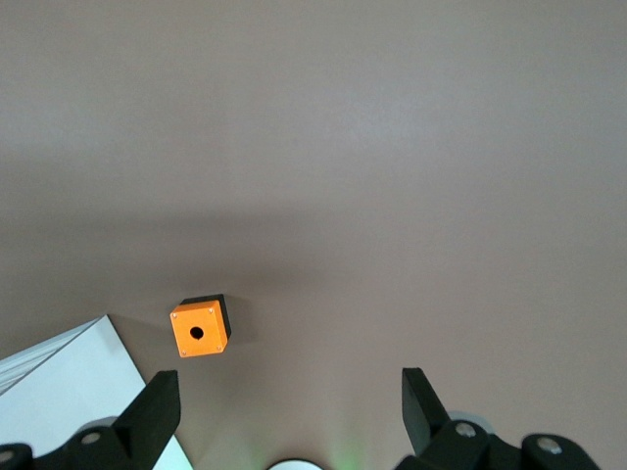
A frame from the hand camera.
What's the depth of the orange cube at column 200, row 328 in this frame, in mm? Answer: I'd say 611 millimeters.
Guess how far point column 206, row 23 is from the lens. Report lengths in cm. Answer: I'd say 56.3 centimeters.
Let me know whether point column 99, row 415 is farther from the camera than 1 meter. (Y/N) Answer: N
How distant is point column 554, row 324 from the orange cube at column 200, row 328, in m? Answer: About 0.602 meters apart.
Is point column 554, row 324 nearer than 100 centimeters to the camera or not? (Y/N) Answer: Y
